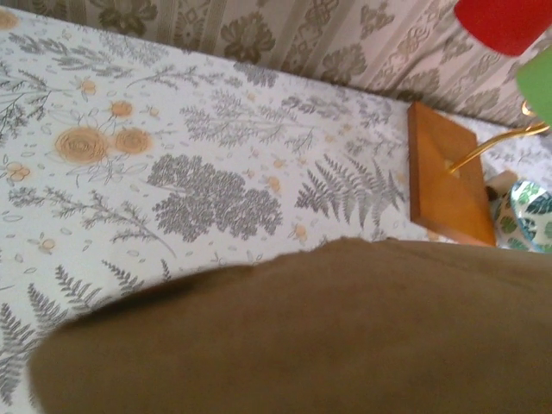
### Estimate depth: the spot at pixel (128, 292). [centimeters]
~25.3 centimeters

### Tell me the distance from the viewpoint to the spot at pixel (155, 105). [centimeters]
~34.2 centimeters

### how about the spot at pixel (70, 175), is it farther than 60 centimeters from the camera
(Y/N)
N

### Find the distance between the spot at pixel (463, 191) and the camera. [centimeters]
~44.7 centimeters

